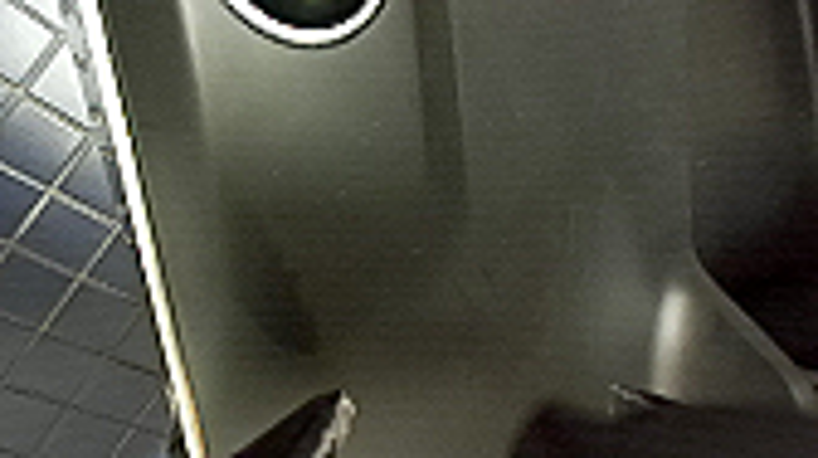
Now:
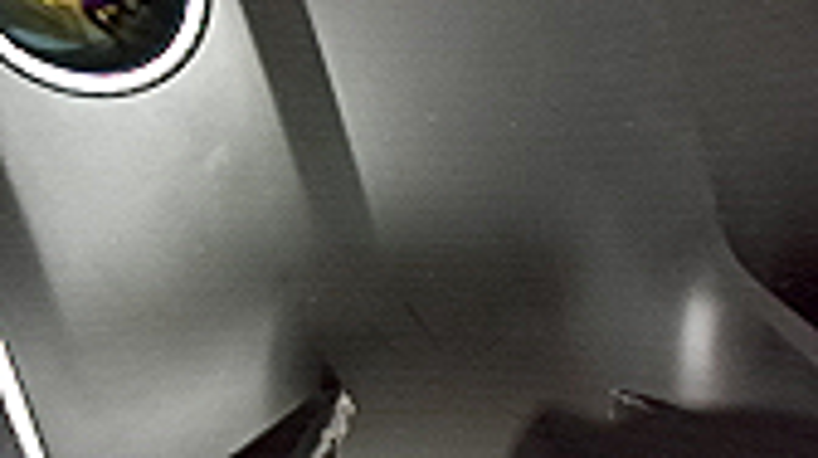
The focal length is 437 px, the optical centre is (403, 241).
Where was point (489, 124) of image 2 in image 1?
[557, 127]
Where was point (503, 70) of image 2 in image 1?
[574, 85]
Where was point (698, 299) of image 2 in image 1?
[673, 294]
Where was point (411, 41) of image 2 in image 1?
[514, 45]
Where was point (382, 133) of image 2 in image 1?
[481, 120]
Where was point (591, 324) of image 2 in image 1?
[601, 301]
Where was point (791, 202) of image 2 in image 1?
[726, 226]
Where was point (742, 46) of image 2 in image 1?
[715, 98]
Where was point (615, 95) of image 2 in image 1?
[644, 121]
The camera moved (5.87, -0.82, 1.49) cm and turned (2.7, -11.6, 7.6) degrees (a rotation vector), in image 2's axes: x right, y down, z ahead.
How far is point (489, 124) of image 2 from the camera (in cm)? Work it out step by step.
Same point in image 1: (557, 127)
Lens distortion: small
Corrected for the turn = (557, 127) rotated by (-2.7, 11.6, -7.6) degrees = (645, 112)
Parallax in x = 645 - 489 = 156 px
Pixels from centre = 645 - 403 = 242 px
Depth = (focal length * move right - pixels from centre * move ahead) / parallax = (437 * 5.87 - 242 * 1.49) / 156 = (2565.19 - 360.58) / 156 = 2204.61 / 156 = 14.1 cm
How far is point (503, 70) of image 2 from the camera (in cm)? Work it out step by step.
Same point in image 1: (574, 85)
Lens distortion: small
Corrected for the turn = (574, 85) rotated by (-2.7, 11.6, -7.6) degrees = (658, 64)
Parallax in x = 658 - 503 = 155 px
Pixels from centre = 658 - 403 = 255 px
Depth = (focal length * move right - pixels from centre * move ahead) / parallax = (437 * 5.87 - 255 * 1.49) / 155 = (2565.19 - 379.95) / 155 = 2185.24 / 155 = 14.1 cm
